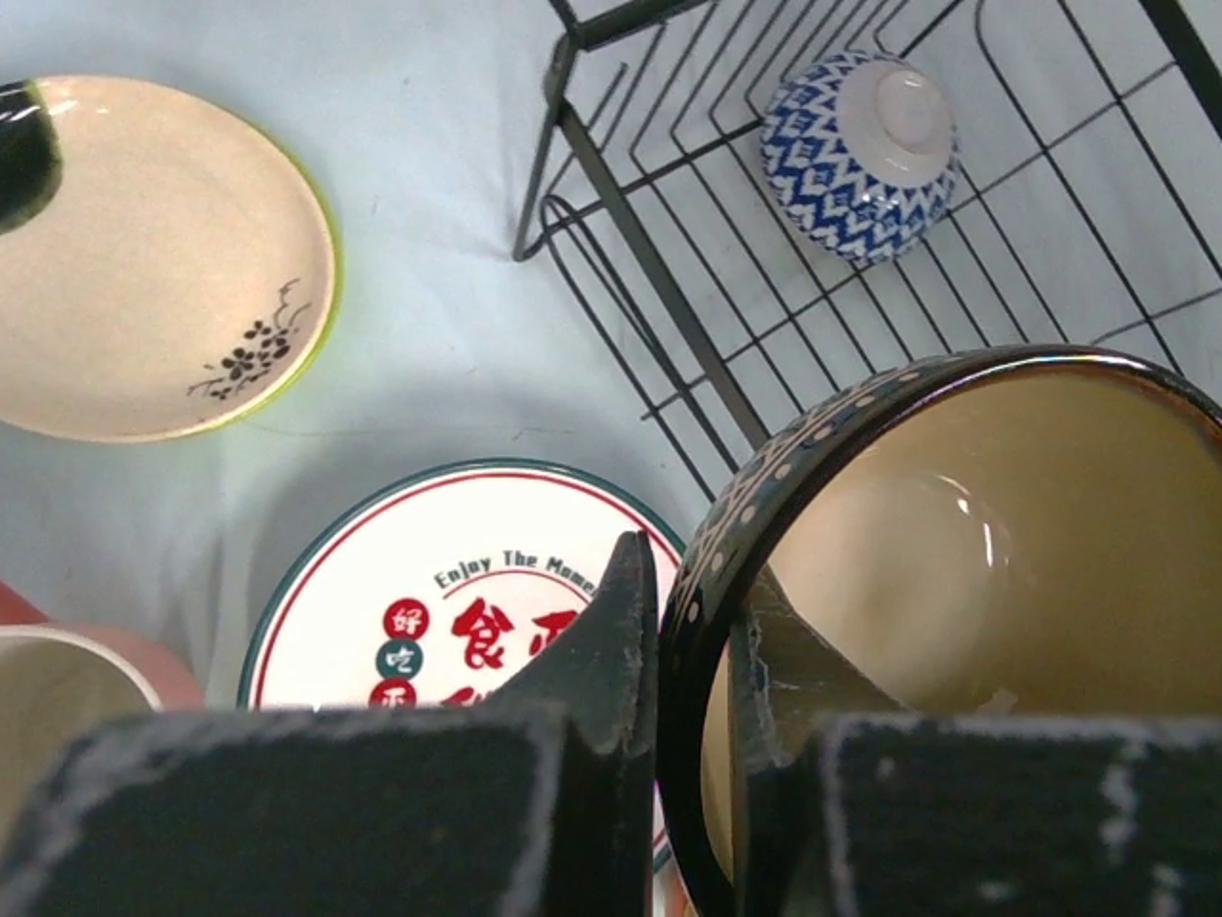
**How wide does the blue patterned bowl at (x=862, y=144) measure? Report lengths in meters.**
0.105

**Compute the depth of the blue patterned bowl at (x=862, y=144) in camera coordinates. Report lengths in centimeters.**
40.9

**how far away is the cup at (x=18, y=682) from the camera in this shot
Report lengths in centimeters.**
27.0

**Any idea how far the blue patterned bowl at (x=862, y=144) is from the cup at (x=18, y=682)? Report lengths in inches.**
16.0

